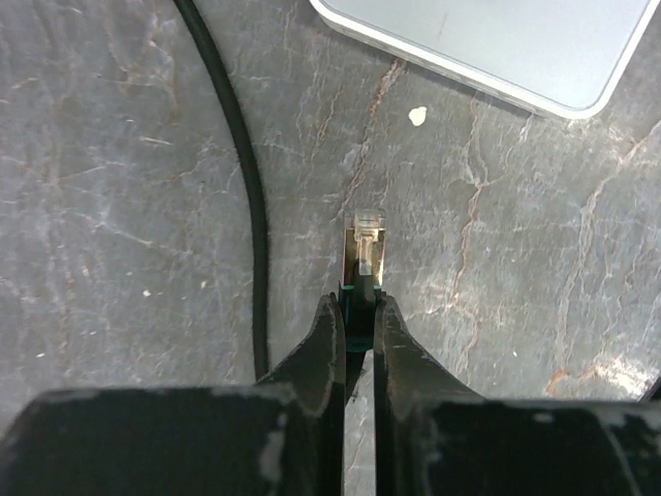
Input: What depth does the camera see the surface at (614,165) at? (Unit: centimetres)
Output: It's about 16.3cm away.
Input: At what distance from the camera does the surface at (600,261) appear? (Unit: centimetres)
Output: Roughly 17.4cm.
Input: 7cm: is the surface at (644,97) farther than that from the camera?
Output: Yes
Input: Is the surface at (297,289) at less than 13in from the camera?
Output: Yes
